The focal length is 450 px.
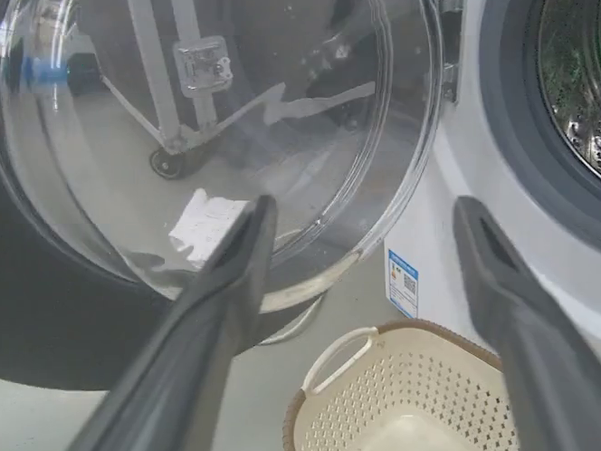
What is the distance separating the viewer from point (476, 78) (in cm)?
43.7

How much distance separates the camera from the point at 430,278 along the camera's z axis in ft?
2.032

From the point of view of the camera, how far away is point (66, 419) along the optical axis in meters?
0.703

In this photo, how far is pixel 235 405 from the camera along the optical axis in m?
0.677

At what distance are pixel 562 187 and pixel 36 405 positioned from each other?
2.595 ft

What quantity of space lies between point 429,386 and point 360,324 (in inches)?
7.57

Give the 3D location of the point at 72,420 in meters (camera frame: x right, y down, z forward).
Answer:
(-0.327, 0.280, 0.695)

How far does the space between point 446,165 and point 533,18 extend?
18.6cm

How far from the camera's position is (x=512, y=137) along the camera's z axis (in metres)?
0.423

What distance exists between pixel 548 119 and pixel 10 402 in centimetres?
85.9

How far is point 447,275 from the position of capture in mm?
581

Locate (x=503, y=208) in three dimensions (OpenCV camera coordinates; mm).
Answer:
(225, -18, 471)

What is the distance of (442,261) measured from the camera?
0.580 m

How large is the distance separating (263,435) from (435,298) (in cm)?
30.1

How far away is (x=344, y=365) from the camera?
1.771 feet

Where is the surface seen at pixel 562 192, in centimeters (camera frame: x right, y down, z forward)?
(25.9, -3.2, 41.1)

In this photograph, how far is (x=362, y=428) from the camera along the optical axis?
1.949 feet
